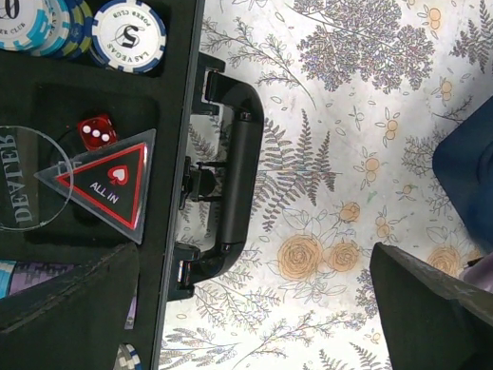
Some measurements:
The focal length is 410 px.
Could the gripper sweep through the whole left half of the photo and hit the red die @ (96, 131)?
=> yes
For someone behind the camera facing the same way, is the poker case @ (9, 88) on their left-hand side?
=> yes
